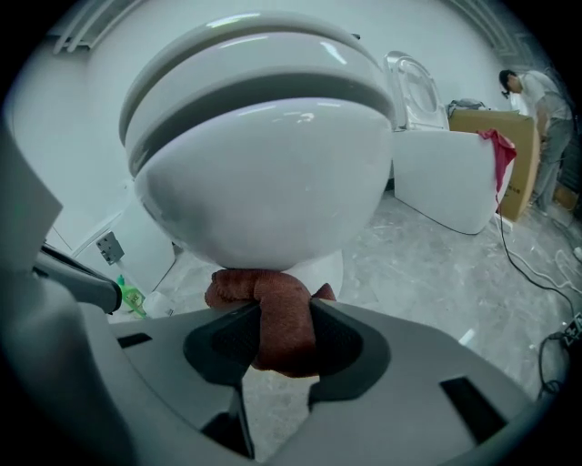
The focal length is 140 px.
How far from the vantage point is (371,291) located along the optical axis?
0.346 metres

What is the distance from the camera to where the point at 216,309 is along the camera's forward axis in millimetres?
69

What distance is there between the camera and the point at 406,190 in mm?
670

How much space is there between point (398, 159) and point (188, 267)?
138.2 centimetres

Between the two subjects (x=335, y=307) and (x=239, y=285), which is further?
(x=239, y=285)

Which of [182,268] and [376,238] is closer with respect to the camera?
[376,238]

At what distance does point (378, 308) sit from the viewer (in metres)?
0.298

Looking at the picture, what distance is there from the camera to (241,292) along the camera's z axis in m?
0.096

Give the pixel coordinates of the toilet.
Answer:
(259,154)

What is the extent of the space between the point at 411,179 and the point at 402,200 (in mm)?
169

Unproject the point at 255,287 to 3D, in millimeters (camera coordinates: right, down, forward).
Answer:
(-26, 40, 91)

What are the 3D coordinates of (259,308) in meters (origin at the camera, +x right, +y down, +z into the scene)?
(-0.022, 0.052, 0.084)

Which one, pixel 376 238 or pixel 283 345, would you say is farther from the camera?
pixel 376 238

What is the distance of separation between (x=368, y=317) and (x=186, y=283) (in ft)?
2.514

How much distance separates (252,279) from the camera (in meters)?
0.095

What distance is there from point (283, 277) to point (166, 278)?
917mm

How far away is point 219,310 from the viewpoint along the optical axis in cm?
6.7

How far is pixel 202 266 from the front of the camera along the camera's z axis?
25.35 inches
